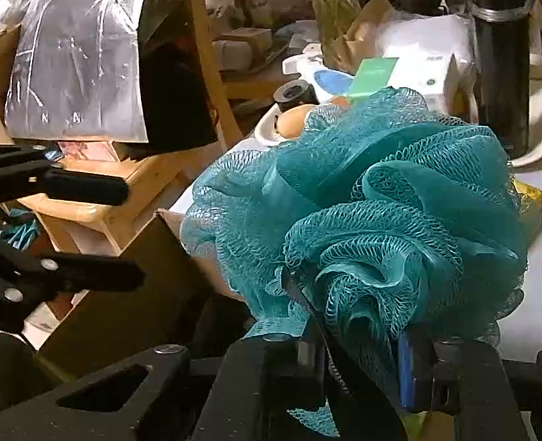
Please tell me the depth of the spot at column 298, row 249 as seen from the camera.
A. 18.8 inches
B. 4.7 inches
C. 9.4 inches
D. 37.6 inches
B
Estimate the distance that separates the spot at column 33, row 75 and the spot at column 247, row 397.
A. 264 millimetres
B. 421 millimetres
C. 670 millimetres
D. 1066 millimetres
D
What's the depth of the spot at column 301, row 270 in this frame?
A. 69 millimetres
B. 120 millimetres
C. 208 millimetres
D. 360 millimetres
B
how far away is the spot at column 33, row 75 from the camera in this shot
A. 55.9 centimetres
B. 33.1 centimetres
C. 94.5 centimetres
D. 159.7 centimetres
C
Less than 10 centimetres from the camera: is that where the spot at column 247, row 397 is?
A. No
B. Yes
B
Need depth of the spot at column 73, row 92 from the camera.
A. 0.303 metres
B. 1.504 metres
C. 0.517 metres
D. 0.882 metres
D
